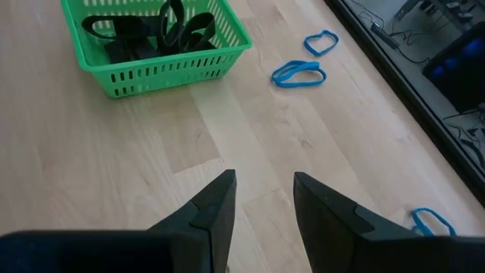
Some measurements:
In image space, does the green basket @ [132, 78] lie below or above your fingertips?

above

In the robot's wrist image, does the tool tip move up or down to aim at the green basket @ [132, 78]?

up

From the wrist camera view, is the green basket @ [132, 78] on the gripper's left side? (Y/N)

Y

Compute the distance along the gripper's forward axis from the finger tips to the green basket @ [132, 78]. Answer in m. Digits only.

0.125

